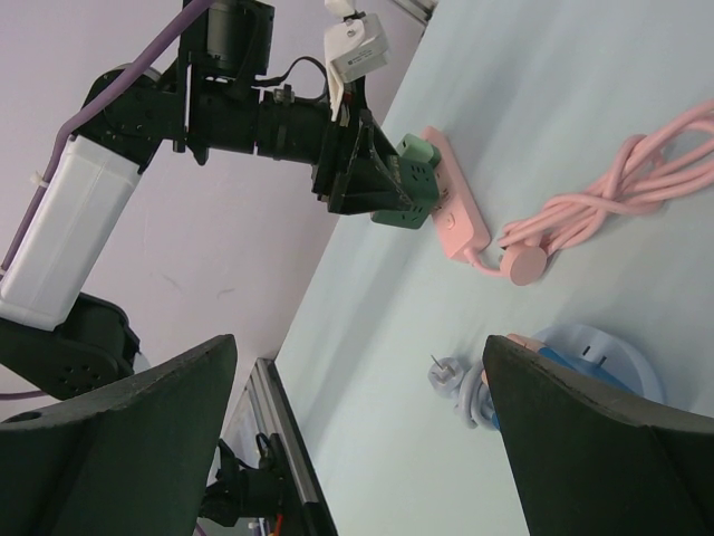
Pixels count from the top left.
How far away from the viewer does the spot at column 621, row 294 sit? 0.292 meters
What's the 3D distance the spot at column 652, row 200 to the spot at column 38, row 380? 0.531 meters
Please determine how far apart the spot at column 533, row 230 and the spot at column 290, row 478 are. 0.477 meters
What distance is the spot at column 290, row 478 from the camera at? 0.606 meters
